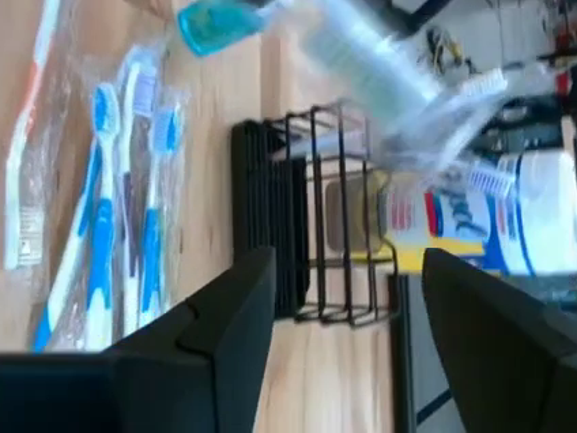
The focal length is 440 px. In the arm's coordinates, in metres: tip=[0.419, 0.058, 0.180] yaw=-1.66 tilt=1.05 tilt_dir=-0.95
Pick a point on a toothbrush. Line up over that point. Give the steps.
Toothbrush: pixel (106, 108)
Going straight down, the gripper lands at: (28, 279)
Gap right in the picture ≈ 0.017 m
Gap up in the picture ≈ 0.092 m
Picture right, in the arm's axes = (cos(yaw), sin(yaw)) = (cos(-1.66), sin(-1.66)) = (-0.089, -0.996)
Picture up, in the arm's axes = (-sin(yaw), cos(yaw)) = (0.996, -0.089)
Move = gap right * picture right + gap up * picture up = 0.017 * (-0.089, -0.996) + 0.092 * (0.996, -0.089) = (0.090, -0.025) m
New position = tip + move = (0.419, 0.058) + (0.090, -0.025) = (0.509, 0.033) m
Length of the move = sqrt(0.090^2 + (-0.025)^2) = 0.093 m
Lined up before the move (within 0.02 m)? 0.093 >= 0.02, so no
